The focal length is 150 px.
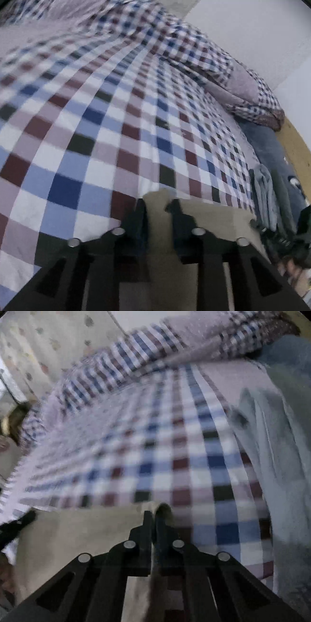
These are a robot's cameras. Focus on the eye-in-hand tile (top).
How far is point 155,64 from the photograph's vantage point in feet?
1.340

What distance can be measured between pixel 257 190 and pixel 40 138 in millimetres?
478

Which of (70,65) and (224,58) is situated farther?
(224,58)

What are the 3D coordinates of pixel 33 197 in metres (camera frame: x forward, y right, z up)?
(0.075, -0.088, -0.028)

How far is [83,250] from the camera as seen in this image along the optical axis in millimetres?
60

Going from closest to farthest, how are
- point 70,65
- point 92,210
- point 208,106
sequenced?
point 92,210 → point 70,65 → point 208,106

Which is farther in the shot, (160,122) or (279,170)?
(279,170)

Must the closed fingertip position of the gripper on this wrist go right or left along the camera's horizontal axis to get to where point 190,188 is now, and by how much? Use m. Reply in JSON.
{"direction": "right", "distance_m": 0.044}

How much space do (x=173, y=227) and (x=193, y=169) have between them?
131 millimetres

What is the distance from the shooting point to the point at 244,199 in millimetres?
290

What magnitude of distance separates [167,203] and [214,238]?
5.0cm

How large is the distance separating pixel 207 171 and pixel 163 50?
0.511 meters

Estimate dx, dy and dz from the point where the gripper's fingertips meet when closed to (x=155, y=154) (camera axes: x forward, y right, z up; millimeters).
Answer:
(45, 0, 45)

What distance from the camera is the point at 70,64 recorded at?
7.20 inches

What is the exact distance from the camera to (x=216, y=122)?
1.432 feet

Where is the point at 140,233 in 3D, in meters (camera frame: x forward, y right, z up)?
(0.077, -0.009, -0.046)

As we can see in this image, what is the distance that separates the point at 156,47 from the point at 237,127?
601 mm

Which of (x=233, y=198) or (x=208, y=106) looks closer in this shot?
(x=233, y=198)

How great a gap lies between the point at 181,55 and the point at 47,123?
565mm

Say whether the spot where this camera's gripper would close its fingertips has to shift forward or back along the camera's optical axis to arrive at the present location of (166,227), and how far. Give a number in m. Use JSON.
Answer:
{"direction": "back", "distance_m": 0.035}

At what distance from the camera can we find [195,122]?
0.975 feet

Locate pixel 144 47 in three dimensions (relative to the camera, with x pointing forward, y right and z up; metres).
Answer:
(0.457, -0.042, 0.424)

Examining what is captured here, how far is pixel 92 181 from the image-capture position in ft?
0.363

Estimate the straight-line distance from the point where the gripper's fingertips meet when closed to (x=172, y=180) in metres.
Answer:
0.045

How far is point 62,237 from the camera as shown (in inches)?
2.83

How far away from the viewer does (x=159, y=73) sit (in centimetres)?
36.3

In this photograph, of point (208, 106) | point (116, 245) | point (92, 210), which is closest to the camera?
point (116, 245)
